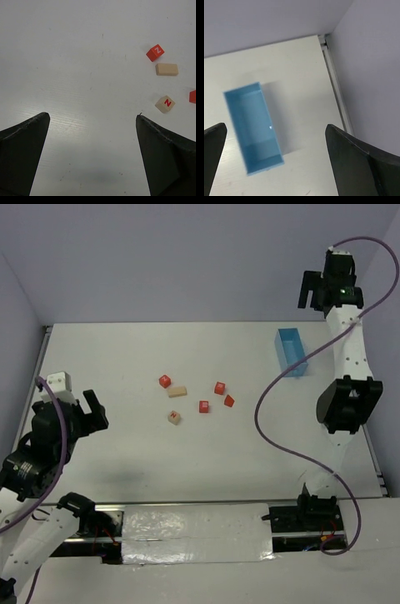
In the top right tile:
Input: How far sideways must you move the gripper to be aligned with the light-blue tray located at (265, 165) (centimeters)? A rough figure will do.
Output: Left by 3cm
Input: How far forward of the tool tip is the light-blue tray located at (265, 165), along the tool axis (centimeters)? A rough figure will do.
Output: 5cm
